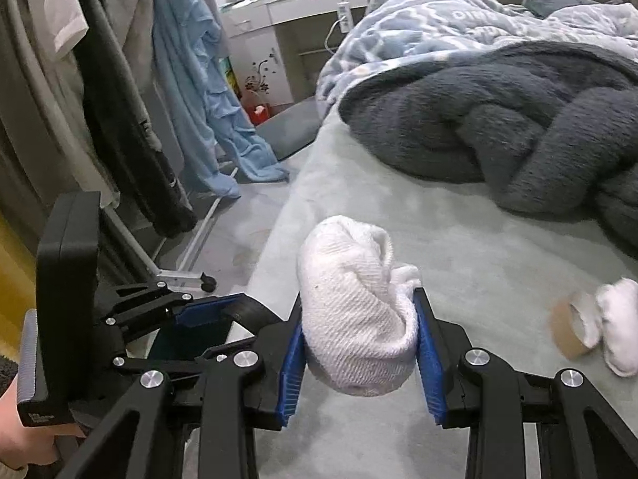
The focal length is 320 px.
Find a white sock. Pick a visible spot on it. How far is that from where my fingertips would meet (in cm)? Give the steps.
Where the fingertips would meet: pixel (363, 301), depth ≈ 12.9 cm
White sock: pixel (360, 317), depth ≈ 9.0 cm
Ahead = object depth - fingertip depth = 9.0 - 12.9 = -3.9 cm
Right of the fingertips ≈ -0.1 cm
Down from the fingertips ≈ -0.6 cm
Straight-line distance = √(ahead² + right² + down²) = √((-3.9)² + (-0.1)² + (-0.6)²) = 3.9 cm
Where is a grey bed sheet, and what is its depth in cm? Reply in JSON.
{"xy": [357, 469], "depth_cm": 16.9}
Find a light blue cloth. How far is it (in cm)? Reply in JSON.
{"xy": [205, 108], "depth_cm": 104.5}
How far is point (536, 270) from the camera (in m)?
0.266
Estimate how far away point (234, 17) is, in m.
1.302
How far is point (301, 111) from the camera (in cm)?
149.4
